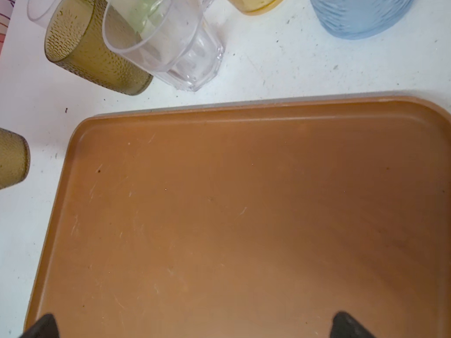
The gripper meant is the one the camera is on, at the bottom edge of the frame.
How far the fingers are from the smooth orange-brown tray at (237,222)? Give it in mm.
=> 146 mm from the fingertips.
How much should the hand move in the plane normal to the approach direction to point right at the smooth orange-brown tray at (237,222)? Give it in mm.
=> It's 41 mm right and 59 mm down.
